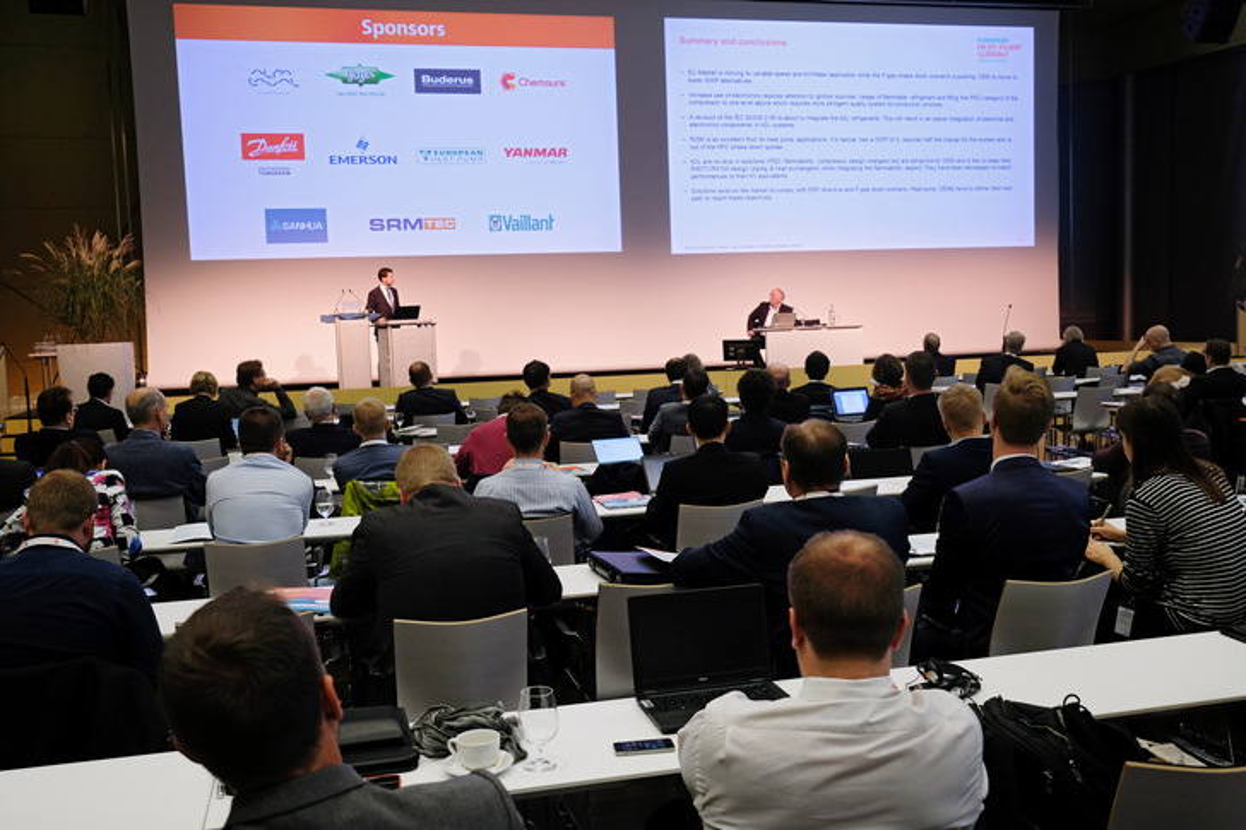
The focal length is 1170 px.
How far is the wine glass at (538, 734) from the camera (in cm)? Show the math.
Edges: (536, 686), (541, 772)
Physical size ≈ 18.2 cm
Size in the image = √((541 − 536)² + (772 − 686)²) = 86 px
Depth = focal length × physical size ÷ size in the image = 1170 × 18.2 ÷ 86 = 247.6 cm
